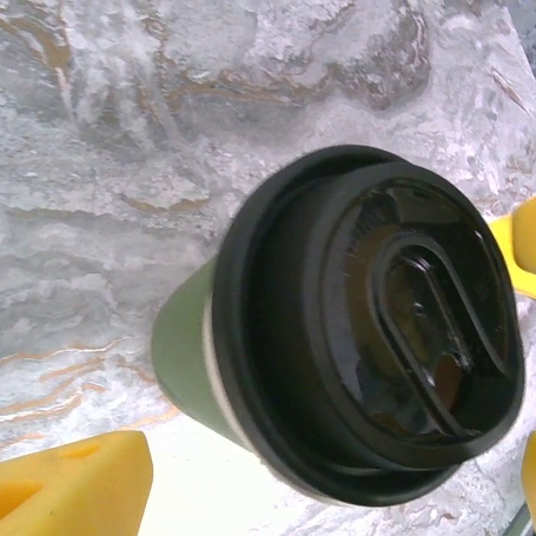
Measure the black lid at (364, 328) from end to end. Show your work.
True size ≈ 8.8 cm
Edges: (307, 155), (420, 494)
Size in the image = sqrt((420 - 307)^2 + (494 - 155)^2) = 357 px
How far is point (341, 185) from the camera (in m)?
0.106
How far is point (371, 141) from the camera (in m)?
0.289
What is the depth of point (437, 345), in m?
0.119
